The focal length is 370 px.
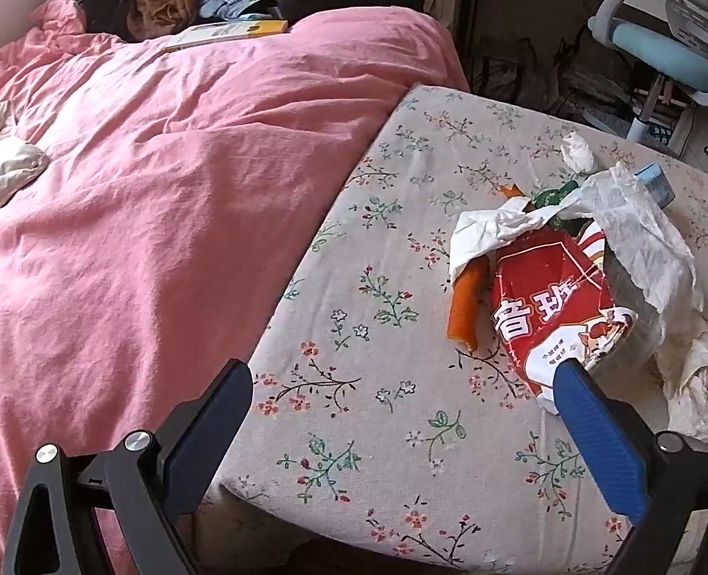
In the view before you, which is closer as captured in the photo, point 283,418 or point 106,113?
point 283,418

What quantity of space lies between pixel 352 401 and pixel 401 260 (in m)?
0.111

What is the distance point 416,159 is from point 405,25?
353 millimetres

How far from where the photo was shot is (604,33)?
0.551 metres

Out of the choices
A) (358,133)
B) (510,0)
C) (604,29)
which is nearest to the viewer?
(358,133)

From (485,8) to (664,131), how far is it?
2.870ft

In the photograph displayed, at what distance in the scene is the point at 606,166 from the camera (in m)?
0.346

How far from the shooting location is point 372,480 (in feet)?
0.580

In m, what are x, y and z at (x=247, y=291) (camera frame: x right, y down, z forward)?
(-0.073, 0.003, 0.247)

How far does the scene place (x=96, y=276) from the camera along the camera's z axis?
0.227m

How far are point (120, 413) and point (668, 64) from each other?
970 millimetres

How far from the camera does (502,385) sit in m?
0.207

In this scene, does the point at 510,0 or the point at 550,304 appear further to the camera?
the point at 510,0

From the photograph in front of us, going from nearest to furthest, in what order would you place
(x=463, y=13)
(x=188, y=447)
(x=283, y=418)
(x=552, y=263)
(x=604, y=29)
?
(x=188, y=447)
(x=283, y=418)
(x=552, y=263)
(x=604, y=29)
(x=463, y=13)

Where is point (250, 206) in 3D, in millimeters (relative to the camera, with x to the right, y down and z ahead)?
(-79, -59, 271)

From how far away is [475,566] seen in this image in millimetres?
150

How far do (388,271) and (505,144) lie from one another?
226mm

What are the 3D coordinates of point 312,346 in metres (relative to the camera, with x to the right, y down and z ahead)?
(-0.026, 0.036, 0.226)

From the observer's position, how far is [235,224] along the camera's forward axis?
0.259 metres

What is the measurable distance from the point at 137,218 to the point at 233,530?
22.8 centimetres

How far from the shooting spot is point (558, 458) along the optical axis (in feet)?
0.576

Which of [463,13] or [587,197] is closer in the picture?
[587,197]

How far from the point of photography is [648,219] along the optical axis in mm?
206
